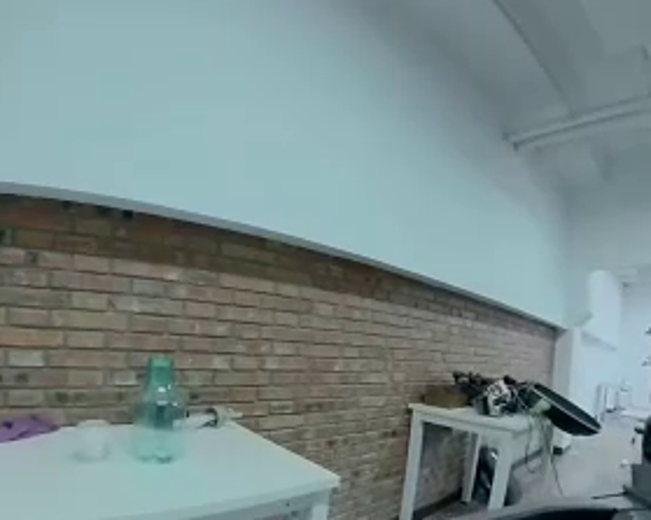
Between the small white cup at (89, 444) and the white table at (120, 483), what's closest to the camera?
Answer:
The white table.
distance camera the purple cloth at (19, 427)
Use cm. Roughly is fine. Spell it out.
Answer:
Sixty-five centimetres.
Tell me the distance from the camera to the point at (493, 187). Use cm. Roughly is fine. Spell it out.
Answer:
Two hundred fifty centimetres.
